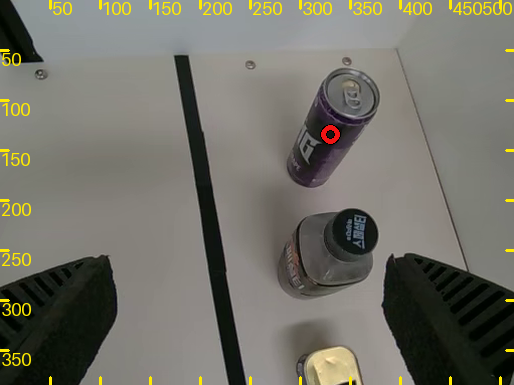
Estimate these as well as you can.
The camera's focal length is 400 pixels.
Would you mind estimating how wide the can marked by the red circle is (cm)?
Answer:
5.3
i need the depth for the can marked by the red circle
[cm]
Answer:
37.9
